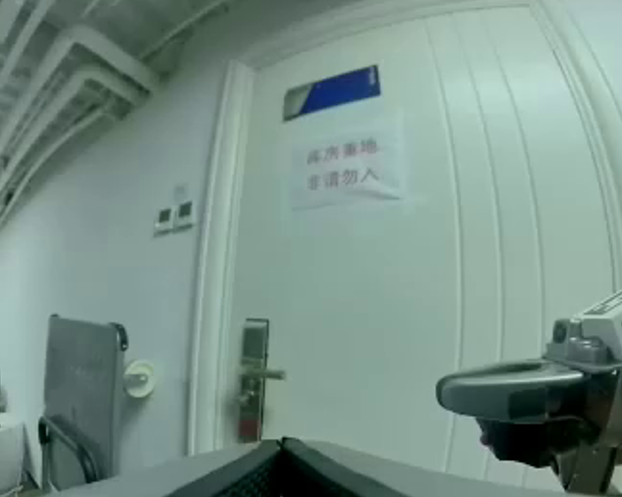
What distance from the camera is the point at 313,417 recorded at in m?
0.600

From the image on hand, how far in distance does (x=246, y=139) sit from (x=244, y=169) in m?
0.118

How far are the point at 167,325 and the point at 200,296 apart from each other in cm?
19.5

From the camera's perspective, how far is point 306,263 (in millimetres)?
719

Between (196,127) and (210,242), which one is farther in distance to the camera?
(196,127)

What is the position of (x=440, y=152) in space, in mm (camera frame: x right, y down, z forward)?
(298, -225, 654)

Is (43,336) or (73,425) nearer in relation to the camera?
(73,425)

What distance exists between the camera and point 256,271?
2.536 feet

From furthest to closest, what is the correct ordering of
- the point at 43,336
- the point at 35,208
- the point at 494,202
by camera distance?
the point at 35,208, the point at 43,336, the point at 494,202

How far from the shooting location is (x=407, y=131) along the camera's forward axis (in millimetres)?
700

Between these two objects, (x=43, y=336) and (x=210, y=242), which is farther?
(x=43, y=336)

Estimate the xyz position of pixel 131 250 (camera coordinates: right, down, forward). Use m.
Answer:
(-0.722, -0.011, 1.042)

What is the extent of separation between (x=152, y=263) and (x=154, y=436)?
62.4cm

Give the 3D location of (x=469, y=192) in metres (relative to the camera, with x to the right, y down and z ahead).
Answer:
(0.341, -0.126, 0.606)

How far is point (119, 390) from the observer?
2.105 feet

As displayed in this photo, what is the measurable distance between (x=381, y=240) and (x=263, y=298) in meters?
0.327

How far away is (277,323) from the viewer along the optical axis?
0.705m

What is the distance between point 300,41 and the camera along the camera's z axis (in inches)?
36.57

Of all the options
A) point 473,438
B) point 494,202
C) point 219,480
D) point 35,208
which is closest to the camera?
point 219,480

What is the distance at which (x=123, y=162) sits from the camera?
4.138 ft

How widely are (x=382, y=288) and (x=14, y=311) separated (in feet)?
9.563

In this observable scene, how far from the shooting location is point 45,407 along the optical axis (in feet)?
2.559

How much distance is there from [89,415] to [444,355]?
3.315ft
